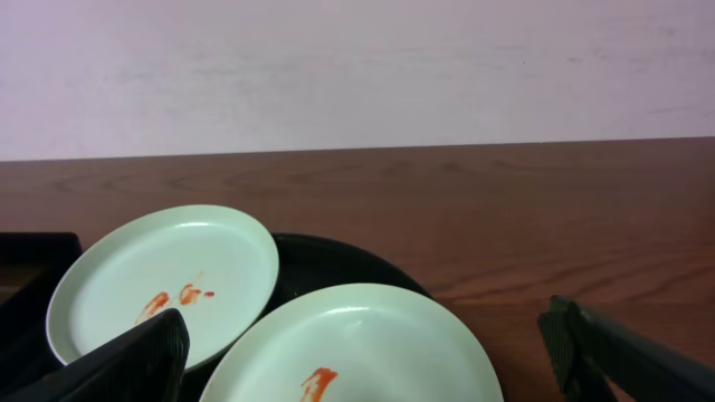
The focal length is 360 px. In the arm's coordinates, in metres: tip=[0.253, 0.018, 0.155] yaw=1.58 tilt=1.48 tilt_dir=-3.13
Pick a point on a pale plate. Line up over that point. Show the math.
Pale plate: at (202, 246)
Spot straight below the gripper: below the image
Gap right in the image ~ -0.160 m
Gap up in the image ~ 0.222 m
Image right, in the arm's axes = (cos(yaw), sin(yaw)) = (cos(1.58), sin(1.58)) = (-0.009, 1.000)
Image up, in the arm's axes = (-sin(yaw), cos(yaw)) = (-1.000, -0.009)
Move = gap right * image right + gap up * image up = -0.160 * (-0.009, 1.000) + 0.222 * (-1.000, -0.009) = (-0.221, -0.162) m
Goal = tip + move = (0.253, 0.018) + (-0.221, -0.162) = (0.032, -0.144) m
Distance to move = sqrt((-0.221)**2 + (-0.162)**2) = 0.274 m
Lined up before moving (within 0.02 m)? 0.274 >= 0.02, so no
